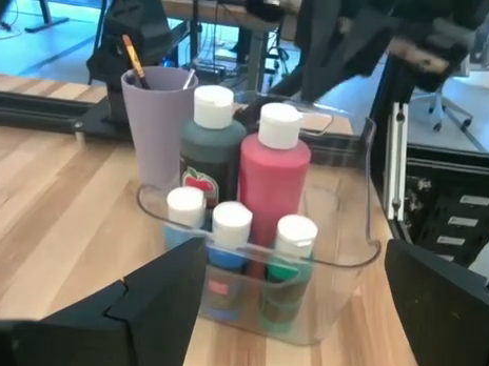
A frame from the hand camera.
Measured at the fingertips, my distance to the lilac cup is 11 inches.
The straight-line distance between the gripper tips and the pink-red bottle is 5 inches.
